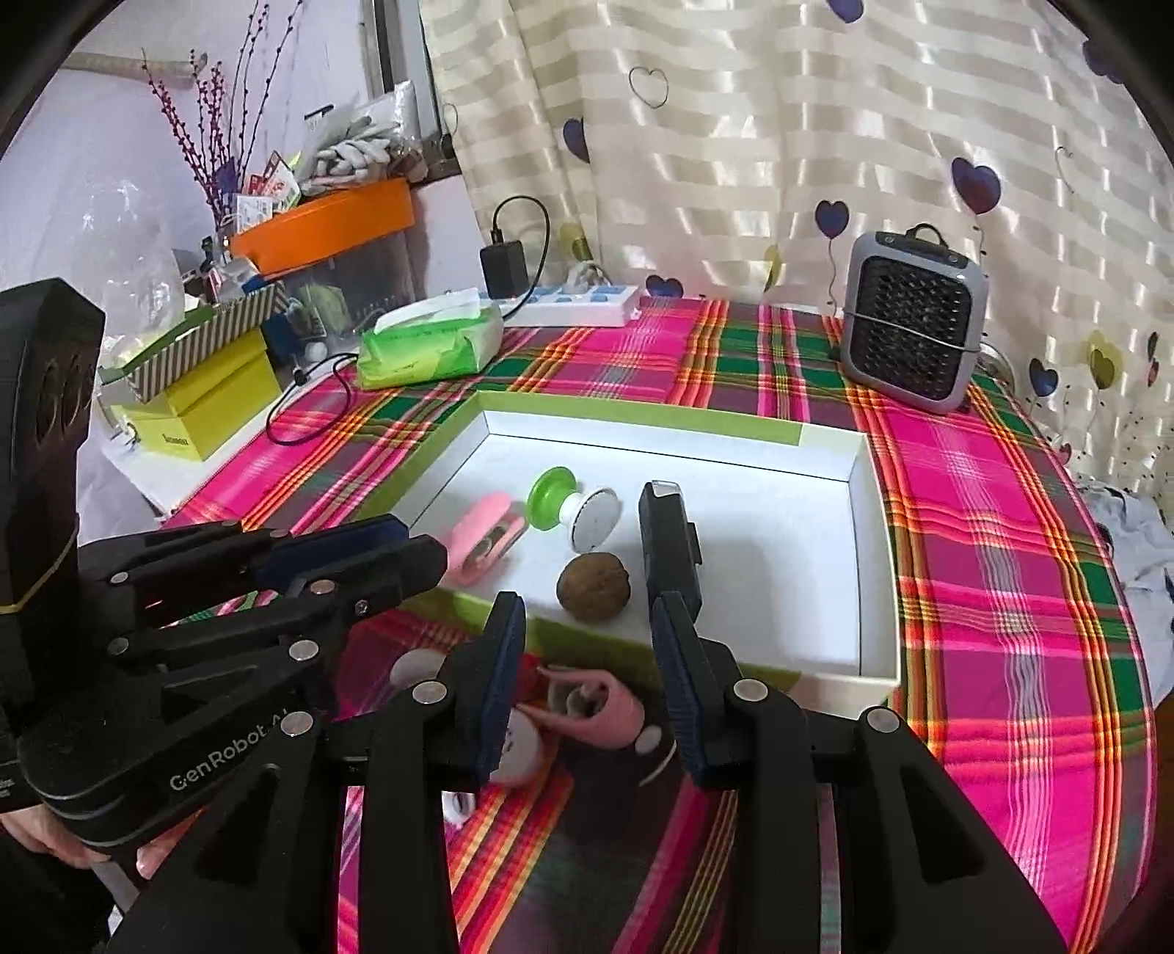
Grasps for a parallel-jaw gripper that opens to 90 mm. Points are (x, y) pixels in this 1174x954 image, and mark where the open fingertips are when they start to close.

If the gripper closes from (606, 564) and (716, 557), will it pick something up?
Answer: No

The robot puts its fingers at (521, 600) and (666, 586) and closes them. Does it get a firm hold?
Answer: Yes

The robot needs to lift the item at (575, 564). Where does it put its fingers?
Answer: [[534, 610], [653, 591]]

